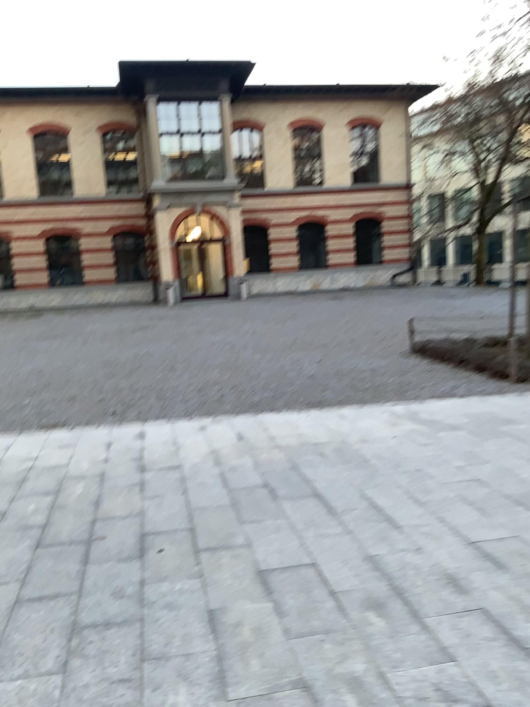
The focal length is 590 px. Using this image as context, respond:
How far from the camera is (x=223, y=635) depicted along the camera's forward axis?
247 centimetres

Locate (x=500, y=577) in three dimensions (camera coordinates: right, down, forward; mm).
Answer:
(1140, 1119, 2846)

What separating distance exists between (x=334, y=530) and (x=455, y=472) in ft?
4.43

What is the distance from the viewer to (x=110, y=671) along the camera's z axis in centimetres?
226

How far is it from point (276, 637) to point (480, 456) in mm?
2793

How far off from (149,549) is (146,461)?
156 cm

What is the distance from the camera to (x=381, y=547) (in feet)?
10.5

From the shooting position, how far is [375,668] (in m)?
2.24

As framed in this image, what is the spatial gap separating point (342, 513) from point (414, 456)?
131 cm

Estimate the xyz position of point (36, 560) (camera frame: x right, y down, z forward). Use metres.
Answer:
(-1.24, 1.16, 3.19)

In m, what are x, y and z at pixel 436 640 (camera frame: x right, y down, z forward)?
(0.70, 1.20, 2.38)

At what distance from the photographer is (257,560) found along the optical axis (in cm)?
308

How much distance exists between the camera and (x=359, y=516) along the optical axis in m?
3.60

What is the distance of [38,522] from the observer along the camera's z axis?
12.1ft

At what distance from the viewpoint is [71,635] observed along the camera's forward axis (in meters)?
2.50

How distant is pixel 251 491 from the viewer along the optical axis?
4051mm
